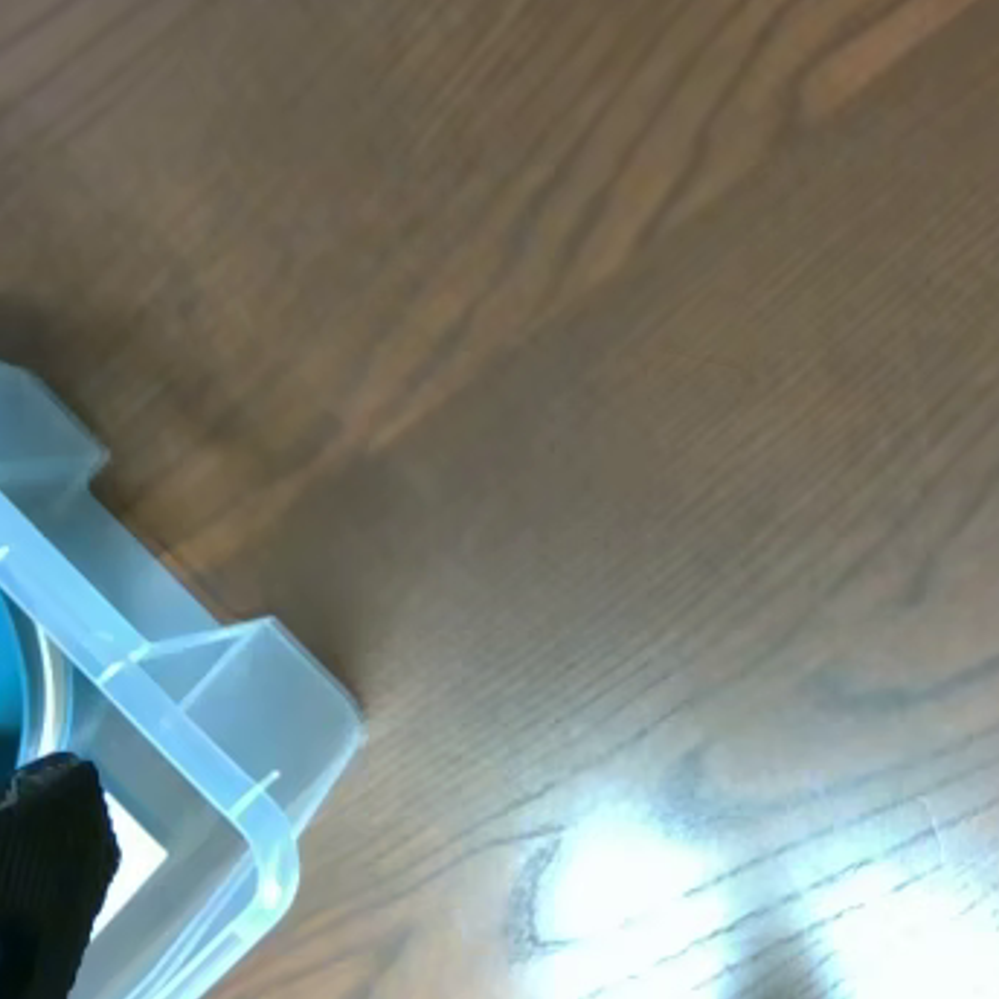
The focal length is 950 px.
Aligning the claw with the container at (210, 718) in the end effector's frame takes 5 in left and 5 in down.
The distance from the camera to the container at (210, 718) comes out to 13 in.
